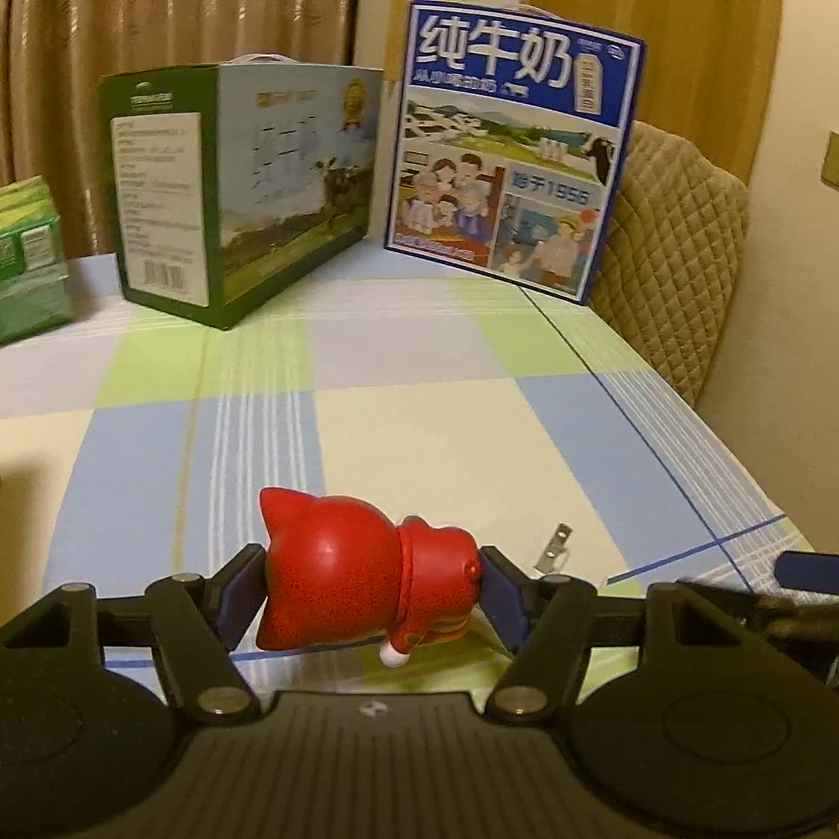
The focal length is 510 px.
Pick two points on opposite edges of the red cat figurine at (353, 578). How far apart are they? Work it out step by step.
Real size ≈ 5.9 cm
Edge pixels: (266, 567), (478, 596)
Apparent size = √((478 − 266)² + (596 − 567)²) = 214 px
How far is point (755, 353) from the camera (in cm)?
68.7
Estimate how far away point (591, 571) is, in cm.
23.5
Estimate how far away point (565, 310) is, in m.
0.47
